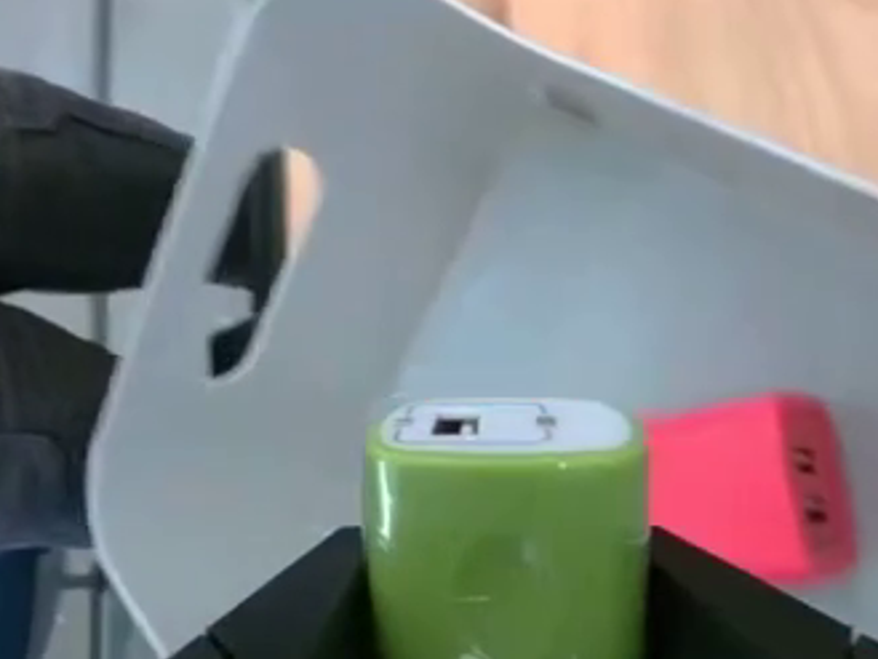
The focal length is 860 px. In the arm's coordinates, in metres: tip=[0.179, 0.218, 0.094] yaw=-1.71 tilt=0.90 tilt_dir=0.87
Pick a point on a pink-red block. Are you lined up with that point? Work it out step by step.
Pink-red block: at (745, 486)
Going straight down, the gripper lands at: (778, 530)
Offset right in the picture ≈ 0.010 m, ignoring height (the point only appears left of the landing spot because of the viewpoint)
Offset up in the picture ≈ 0.009 m
Picture right, in the arm's axes = (cos(yaw), sin(yaw)) = (cos(-1.71), sin(-1.71)) = (-0.139, -0.990)
Picture up, in the arm's axes = (-sin(yaw), cos(yaw)) = (0.990, -0.139)
Move = offset right * picture right + offset up * picture up = 0.010 * (-0.139, -0.990) + 0.009 * (0.990, -0.139) = (0.008, -0.011) m
New position = tip + move = (0.179, 0.218) + (0.008, -0.011) = (0.187, 0.207) m
Length of the move = sqrt(0.008^2 + (-0.011)^2) = 0.014 m
Lined up (within 0.02 m)? 0.014 < 0.02, so yes
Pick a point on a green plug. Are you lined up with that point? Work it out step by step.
Green plug: at (505, 585)
Going straight down, the gripper lands at: (778, 530)
Offset right in the picture ≈ 0.019 m, ignoring height (the point only appears left of the landing spot because of the viewpoint)
Offset up in the picture ≈ 0.001 m
Picture right, in the arm's axes = (cos(yaw), sin(yaw)) = (cos(-1.71), sin(-1.71)) = (-0.139, -0.990)
Picture up, in the arm's axes = (-sin(yaw), cos(yaw)) = (0.990, -0.139)
Move = offset right * picture right + offset up * picture up = 0.019 * (-0.139, -0.990) + 0.001 * (0.990, -0.139) = (-0.002, -0.019) m
New position = tip + move = (0.179, 0.218) + (-0.002, -0.019) = (0.177, 0.199) m
Length of the move = sqrt((-0.002)^2 + (-0.019)^2) = 0.019 m
Lined up (within 0.02 m)? 0.019 < 0.02, so yes
